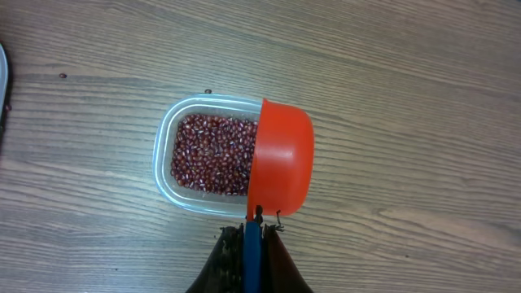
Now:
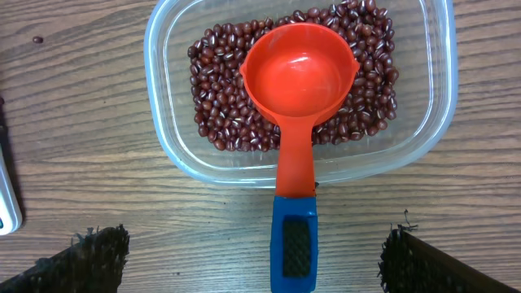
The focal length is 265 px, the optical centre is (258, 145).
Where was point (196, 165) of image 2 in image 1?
[170, 192]
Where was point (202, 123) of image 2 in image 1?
[174, 167]
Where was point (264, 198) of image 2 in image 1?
[197, 223]
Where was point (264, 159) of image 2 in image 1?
[206, 197]
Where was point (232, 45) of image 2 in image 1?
[204, 126]
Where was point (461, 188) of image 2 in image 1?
[312, 237]
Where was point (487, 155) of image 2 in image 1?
[327, 221]
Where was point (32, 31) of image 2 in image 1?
[60, 68]
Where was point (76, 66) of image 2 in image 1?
[86, 101]
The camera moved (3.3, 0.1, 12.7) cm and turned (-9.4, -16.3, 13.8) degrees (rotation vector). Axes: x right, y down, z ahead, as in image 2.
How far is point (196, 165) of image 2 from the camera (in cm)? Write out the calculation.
Match in image 1: (170, 192)
Lens distortion: small
With the camera's turn undone = (170, 192) rotated by (9.4, 16.3, -13.8) degrees = (256, 157)
Shift in x = 256 - 196 = 60 px
Pixels from centre = 256 - 258 = -2 px
Depth = (focal length × move right - pixels from centre × move ahead) / shift = (265 × 3.3 - (-2) × 12.7) / 60 = (874.5 - (-25.4)) / 60 = 899.9 / 60 = 15.0 cm
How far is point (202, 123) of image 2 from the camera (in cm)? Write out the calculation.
Match in image 1: (174, 167)
Lens distortion: small
With the camera's turn undone = (174, 167) rotated by (9.4, 16.3, -13.8) degrees = (254, 133)
Shift in x = 254 - 202 = 52 px
Pixels from centre = 254 - 258 = -4 px
Depth = (focal length × move right - pixels from centre × move ahead) / shift = (265 × 3.3 - (-4) × 12.7) / 52 = (874.5 - (-50.8)) / 52 = 925.3 / 52 = 17.8 cm
